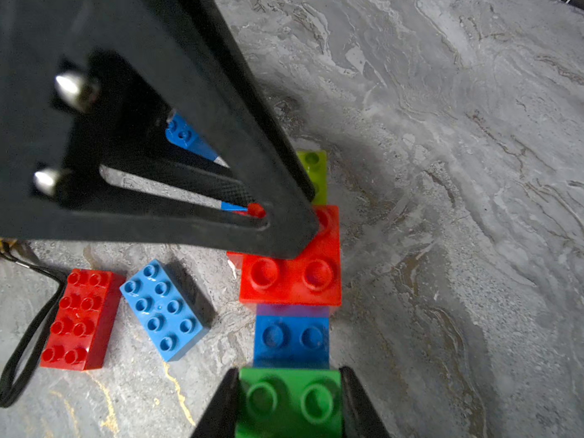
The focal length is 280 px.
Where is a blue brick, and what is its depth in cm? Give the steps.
Position in the image: (290, 339)
Opposite edges: (254, 336), (329, 337)
Span in pixels = √((329 - 254)² + (337 - 336)²) = 75 px
True span ≈ 2.7 cm
Distance = focal length · true span / span in pixels = 280 · 2.7 / 75 = 10.1 cm
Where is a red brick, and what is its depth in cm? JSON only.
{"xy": [292, 276], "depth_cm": 8.8}
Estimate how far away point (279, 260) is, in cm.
8.9
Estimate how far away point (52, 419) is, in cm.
19.5
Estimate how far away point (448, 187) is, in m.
0.247
